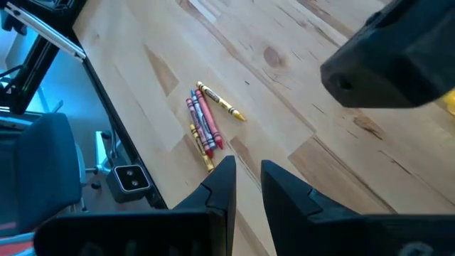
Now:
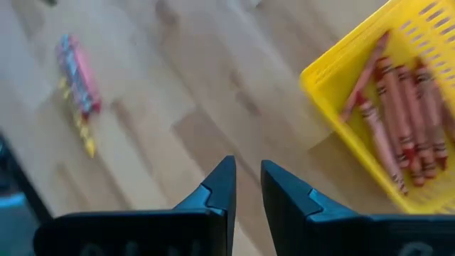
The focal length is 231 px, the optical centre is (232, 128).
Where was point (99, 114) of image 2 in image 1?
[221, 149]
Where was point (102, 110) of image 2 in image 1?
[223, 146]
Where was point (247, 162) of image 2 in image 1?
[375, 189]
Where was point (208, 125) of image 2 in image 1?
[326, 153]
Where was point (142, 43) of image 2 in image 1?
[255, 85]
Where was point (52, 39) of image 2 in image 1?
[183, 93]
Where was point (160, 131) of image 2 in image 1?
[277, 161]
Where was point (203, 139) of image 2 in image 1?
[322, 166]
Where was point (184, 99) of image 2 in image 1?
[299, 129]
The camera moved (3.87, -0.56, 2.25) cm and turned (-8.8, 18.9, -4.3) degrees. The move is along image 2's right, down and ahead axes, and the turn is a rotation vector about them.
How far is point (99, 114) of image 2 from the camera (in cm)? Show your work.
In image 1: (221, 149)
Lens distortion: small
With the camera's turn undone = (221, 149) rotated by (8.8, -18.9, 4.3) degrees = (140, 109)
Parallax in x = 140 - 99 = 41 px
Pixels from centre = 140 - 232 = -92 px
Depth = (focal length · move right - pixels from centre · move ahead) / parallax = (231 · 3.87 - (-92) · 2.25) / 41 = (893.97 - (-207)) / 41 = 1100.97 / 41 = 26.9 cm
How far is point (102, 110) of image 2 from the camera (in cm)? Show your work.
In image 1: (223, 146)
Lens distortion: small
With the camera's turn undone = (223, 146) rotated by (8.8, -18.9, 4.3) degrees = (143, 106)
Parallax in x = 143 - 102 = 41 px
Pixels from centre = 143 - 232 = -89 px
Depth = (focal length · move right - pixels from centre · move ahead) / parallax = (231 · 3.87 - (-89) · 2.25) / 41 = (893.97 - (-200.25)) / 41 = 1094.22 / 41 = 26.7 cm
